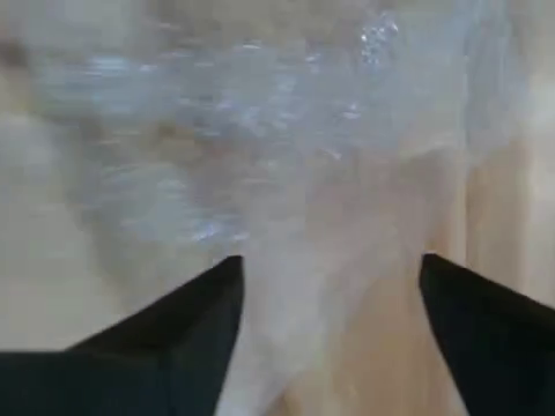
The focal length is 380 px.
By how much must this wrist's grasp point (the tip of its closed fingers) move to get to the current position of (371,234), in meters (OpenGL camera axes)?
(0.024, 0.007, -0.060)

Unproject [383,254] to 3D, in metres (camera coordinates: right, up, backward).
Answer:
(0.050, -0.022, -0.173)

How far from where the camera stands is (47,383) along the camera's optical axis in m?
0.036

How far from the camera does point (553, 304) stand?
227 mm

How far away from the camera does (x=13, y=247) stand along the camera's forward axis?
5.04 inches

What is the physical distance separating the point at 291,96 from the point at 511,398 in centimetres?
11.4

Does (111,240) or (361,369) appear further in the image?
(361,369)

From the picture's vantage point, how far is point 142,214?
13.7 centimetres

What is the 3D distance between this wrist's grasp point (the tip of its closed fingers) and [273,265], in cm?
5.8

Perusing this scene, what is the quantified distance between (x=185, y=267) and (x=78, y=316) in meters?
0.041

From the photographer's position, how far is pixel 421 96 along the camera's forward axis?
15.6cm

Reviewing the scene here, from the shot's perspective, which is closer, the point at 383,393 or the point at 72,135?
the point at 72,135

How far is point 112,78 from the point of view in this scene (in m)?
0.123

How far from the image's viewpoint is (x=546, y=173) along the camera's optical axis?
19.2cm

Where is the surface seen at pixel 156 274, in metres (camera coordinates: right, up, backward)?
(-0.045, -0.025, -0.144)

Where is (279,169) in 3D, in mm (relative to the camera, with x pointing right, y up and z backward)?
(1, 15, -148)

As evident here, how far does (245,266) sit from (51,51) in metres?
0.099

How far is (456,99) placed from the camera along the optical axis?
161 millimetres

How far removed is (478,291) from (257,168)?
91 mm

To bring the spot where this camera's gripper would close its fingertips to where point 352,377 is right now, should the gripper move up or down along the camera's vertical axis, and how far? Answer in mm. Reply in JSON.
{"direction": "down", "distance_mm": 68}

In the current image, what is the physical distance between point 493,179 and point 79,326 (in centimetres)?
19.3

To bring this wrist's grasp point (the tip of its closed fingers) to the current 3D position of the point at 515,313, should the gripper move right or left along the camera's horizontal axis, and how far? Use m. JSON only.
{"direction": "right", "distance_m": 0.026}

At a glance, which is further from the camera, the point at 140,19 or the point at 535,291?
the point at 535,291

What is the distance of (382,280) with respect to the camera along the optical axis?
0.177 metres
